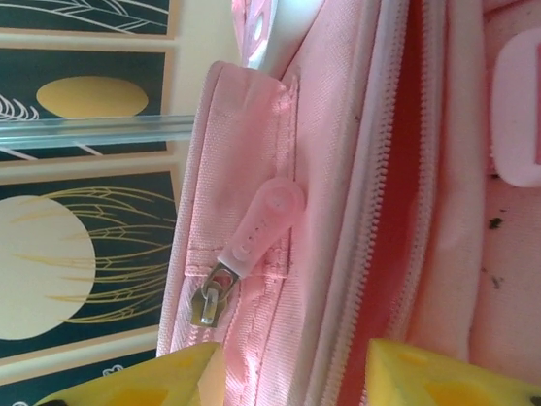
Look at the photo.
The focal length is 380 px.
Depth comparison between pixel (103, 279) and pixel (209, 32): which is farther?

pixel (103, 279)

Determine whether pixel (104, 347) is positioned farther from the camera than pixel (2, 1). Write 1 for yes and 0 for no.

1

Looking at this photo, what's the depth of pixel (87, 23)?

52.4 centimetres

please estimate depth for pixel (152, 354)

72.2 centimetres

